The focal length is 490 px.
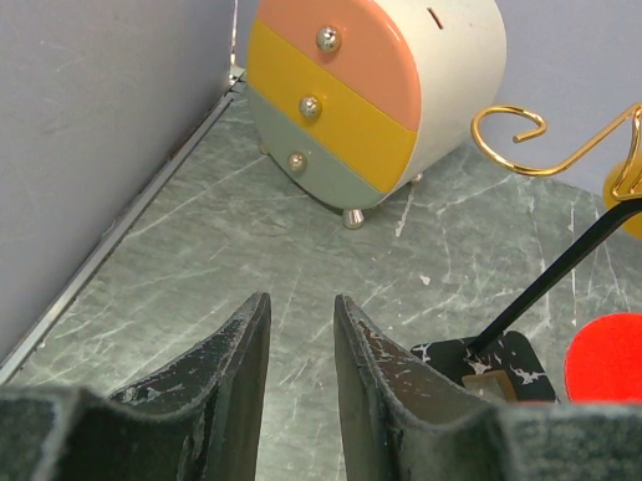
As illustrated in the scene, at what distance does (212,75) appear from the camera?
674 mm

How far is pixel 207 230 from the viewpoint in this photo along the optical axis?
1.774 ft

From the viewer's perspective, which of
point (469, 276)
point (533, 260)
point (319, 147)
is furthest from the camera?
point (533, 260)

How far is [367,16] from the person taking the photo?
41.1 cm

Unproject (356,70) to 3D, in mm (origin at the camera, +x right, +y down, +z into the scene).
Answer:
(32, -154, 443)

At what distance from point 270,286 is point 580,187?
50.1cm

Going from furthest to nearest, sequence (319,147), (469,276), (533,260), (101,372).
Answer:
(533,260) → (469,276) → (319,147) → (101,372)

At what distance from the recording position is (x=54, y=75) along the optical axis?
0.369 metres

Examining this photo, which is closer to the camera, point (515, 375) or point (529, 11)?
point (515, 375)

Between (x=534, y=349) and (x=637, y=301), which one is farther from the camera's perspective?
(x=637, y=301)

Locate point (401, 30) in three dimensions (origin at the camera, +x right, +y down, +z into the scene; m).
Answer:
(0.066, -0.174, 0.404)

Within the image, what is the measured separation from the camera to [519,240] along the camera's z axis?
2.071 feet

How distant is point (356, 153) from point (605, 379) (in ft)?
1.126

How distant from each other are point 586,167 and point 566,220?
92mm

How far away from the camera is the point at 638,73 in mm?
591

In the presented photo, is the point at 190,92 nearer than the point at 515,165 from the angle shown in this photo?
No

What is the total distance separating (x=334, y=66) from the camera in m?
0.458

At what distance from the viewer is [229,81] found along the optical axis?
73.6 centimetres

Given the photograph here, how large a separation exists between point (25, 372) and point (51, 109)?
8.84 inches

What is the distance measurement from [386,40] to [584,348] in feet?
0.994

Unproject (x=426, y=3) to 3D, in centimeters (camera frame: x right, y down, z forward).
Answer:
(9.4, -21.3, 43.7)

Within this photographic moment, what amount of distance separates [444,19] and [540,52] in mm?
233

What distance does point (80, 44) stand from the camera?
0.384m
